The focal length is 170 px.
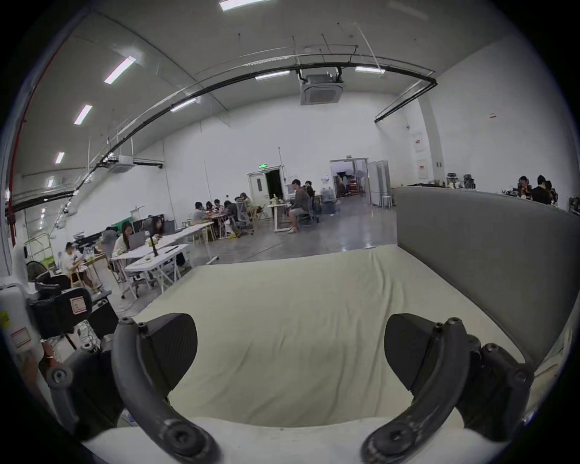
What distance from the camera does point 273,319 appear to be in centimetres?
73.5

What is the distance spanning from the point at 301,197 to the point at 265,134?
407.6cm

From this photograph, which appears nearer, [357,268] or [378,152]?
[357,268]

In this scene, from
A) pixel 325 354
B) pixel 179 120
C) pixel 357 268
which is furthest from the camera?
pixel 179 120

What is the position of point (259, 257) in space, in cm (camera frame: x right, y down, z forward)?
(-53.3, 44.3, 293.8)

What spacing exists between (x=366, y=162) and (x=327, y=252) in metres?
5.584

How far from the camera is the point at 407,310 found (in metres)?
0.589

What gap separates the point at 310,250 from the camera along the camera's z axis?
290.7cm

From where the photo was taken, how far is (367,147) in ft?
20.325

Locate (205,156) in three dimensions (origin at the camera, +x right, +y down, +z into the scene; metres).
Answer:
(-3.834, -3.416, 6.699)

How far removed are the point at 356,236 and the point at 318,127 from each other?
5.292 m

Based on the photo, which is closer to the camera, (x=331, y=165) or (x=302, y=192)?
(x=302, y=192)

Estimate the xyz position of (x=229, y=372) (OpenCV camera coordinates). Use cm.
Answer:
(-21.8, 50.3, 45.4)

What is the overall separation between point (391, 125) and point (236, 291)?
335.54 inches

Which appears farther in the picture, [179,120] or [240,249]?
[179,120]

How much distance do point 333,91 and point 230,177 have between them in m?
5.367

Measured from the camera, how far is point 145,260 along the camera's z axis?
113.7 cm

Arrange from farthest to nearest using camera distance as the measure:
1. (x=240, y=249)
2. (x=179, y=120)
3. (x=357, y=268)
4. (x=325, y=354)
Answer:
1. (x=179, y=120)
2. (x=240, y=249)
3. (x=357, y=268)
4. (x=325, y=354)

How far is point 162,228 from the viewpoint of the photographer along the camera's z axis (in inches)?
105.55

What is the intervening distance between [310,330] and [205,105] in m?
6.718

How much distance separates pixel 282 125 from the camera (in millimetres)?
6219

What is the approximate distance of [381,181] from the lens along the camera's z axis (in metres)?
5.573

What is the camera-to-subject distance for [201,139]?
6.495 metres
